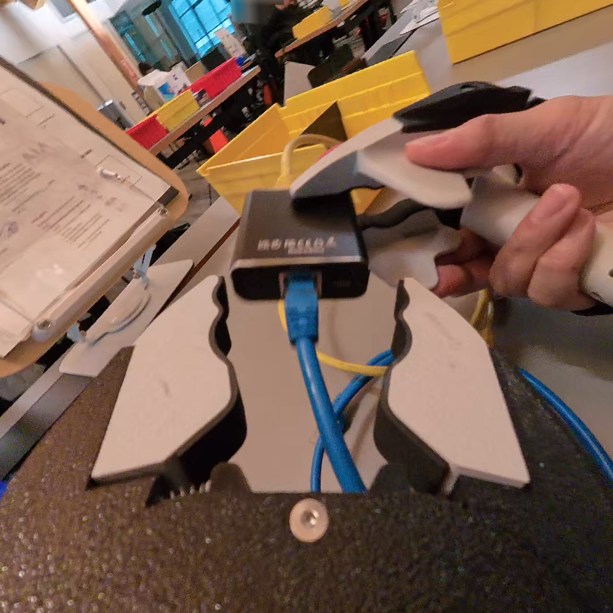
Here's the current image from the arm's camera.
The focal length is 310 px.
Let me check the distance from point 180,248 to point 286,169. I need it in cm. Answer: 46.4
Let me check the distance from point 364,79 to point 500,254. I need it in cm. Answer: 43.3
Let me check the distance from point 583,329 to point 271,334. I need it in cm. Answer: 24.5
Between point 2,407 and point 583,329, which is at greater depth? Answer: point 2,407
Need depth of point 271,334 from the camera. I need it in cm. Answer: 32.4
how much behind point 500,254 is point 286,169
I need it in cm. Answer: 7.1
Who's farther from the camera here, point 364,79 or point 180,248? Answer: point 180,248
